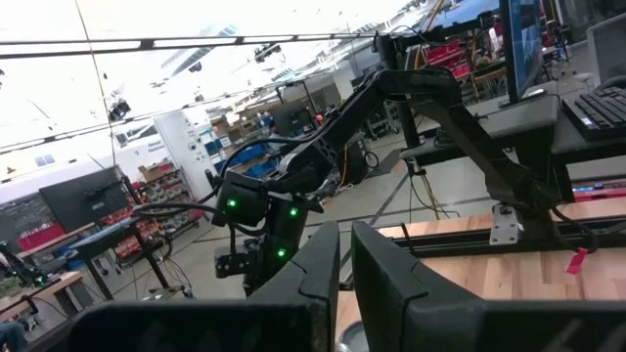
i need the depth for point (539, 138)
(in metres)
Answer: 0.885
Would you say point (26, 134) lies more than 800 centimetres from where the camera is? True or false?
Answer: False.
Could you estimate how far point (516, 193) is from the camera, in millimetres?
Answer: 555
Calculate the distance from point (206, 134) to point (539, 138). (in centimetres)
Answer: 534.6
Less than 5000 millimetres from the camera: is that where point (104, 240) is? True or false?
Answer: True.
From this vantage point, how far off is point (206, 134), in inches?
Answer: 218.2
